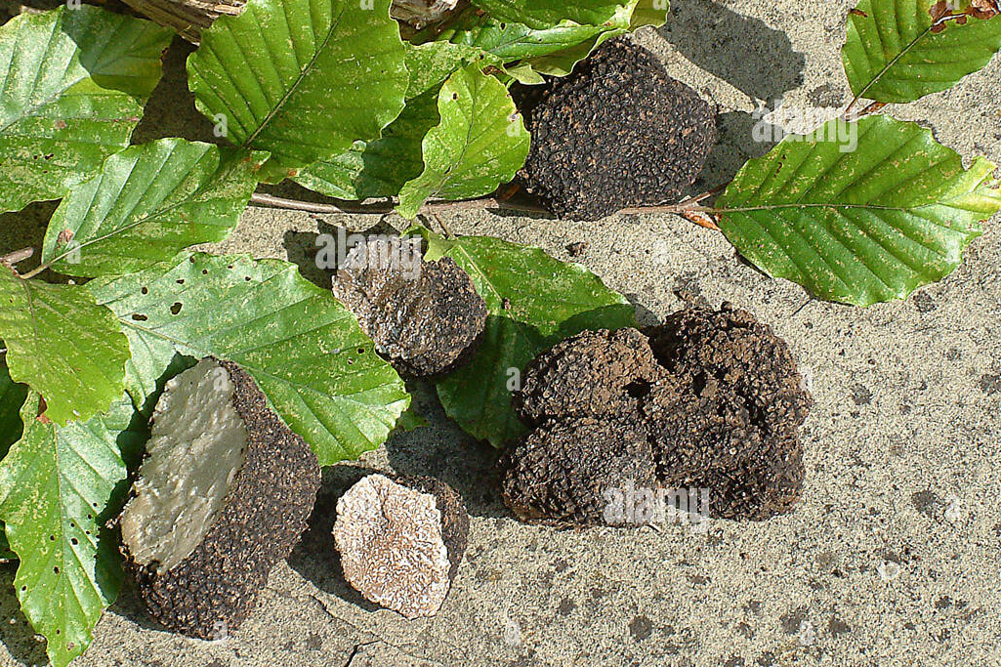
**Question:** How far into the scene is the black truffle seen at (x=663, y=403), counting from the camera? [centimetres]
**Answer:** 44.9 cm.

